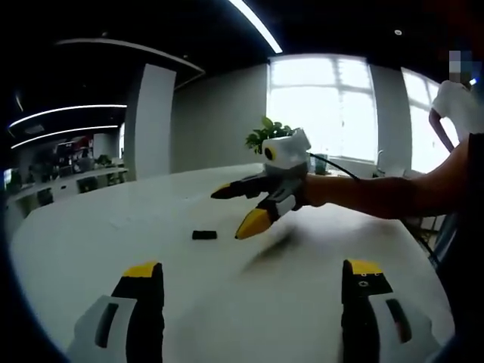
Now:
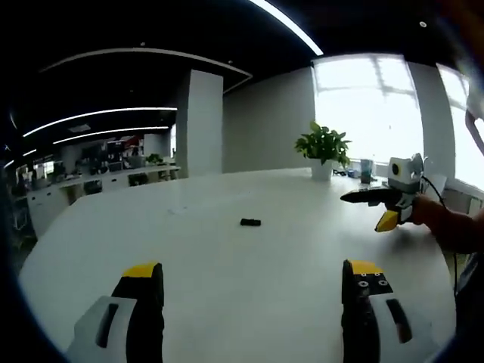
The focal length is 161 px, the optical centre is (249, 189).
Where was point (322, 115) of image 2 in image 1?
[274, 111]
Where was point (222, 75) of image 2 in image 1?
[176, 70]
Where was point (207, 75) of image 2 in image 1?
[161, 70]
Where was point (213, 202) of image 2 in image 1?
[160, 209]
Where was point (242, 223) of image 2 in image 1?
[194, 236]
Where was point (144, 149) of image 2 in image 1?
[94, 150]
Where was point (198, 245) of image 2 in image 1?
hidden
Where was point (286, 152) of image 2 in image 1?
[236, 148]
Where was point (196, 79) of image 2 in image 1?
[149, 74]
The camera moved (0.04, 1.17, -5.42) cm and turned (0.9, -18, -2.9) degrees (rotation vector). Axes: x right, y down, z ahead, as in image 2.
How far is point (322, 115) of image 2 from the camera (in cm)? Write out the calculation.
In image 1: (274, 111)
Lens distortion: too large to triangulate
Depth by eye ≈ 216.1 cm
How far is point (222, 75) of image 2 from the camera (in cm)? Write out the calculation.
In image 1: (176, 70)
Lens distortion: too large to triangulate
Depth by eye ≈ 250.1 cm
